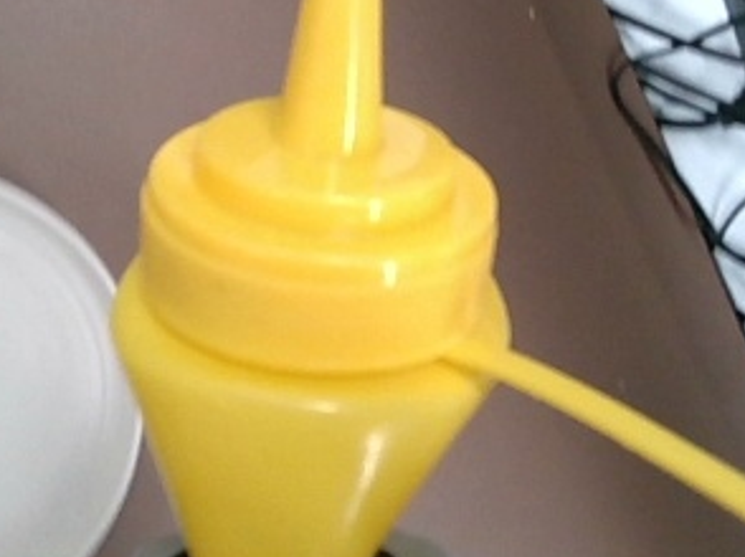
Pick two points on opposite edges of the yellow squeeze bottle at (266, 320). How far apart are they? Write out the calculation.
Real span: about 3.9 cm
Edges: (124, 364), (492, 250)
Span in the image = sqrt((492 - 124)^2 + (364 - 250)^2) = 385 px
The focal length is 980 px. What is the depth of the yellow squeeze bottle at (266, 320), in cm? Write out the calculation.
Distance from the camera = focal length * real span / span in the image = 980 * 3.9 / 385 = 9.9 cm
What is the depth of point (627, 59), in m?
0.53
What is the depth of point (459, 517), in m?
0.49
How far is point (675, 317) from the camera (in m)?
0.53
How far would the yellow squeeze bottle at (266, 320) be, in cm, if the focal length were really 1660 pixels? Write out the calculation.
Distance from the camera = focal length * real span / span in the image = 1660 * 3.9 / 385 = 16.8 cm
